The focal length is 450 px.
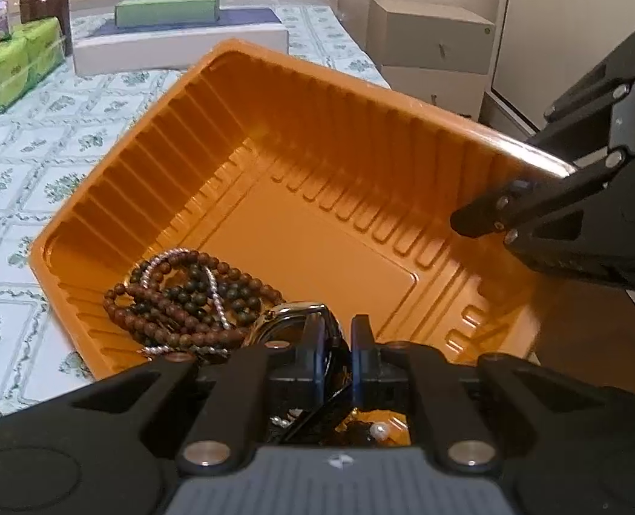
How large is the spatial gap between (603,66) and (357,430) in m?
0.201

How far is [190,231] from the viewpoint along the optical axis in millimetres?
298

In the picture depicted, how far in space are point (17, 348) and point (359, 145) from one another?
25.4 cm

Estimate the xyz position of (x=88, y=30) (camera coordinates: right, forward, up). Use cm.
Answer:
(-56.8, 89.1, 53.4)

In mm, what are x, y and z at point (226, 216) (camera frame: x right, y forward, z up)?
(-61, 294, 26)

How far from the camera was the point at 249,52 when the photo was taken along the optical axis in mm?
266

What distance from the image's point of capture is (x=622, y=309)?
984 mm

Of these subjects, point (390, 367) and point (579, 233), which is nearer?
point (390, 367)

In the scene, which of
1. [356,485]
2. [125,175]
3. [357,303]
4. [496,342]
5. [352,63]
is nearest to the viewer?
[356,485]

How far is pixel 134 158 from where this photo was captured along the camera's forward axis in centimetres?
27.4

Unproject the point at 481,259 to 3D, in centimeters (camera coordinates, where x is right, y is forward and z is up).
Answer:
(8.4, 22.3, -0.2)

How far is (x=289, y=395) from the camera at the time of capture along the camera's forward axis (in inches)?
3.83

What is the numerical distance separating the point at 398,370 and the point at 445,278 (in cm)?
13.8

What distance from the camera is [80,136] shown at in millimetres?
462

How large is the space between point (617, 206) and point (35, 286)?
1.138ft

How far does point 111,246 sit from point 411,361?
9.79 inches

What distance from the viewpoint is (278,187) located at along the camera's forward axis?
29.1cm

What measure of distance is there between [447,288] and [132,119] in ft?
1.410

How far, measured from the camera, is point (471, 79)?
4.721ft

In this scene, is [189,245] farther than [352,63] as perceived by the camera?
No

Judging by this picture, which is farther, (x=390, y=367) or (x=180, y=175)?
(x=180, y=175)

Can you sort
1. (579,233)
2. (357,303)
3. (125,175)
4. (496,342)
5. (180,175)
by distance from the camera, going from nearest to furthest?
1. (579,233)
2. (496,342)
3. (357,303)
4. (125,175)
5. (180,175)

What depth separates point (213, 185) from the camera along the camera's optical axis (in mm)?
309
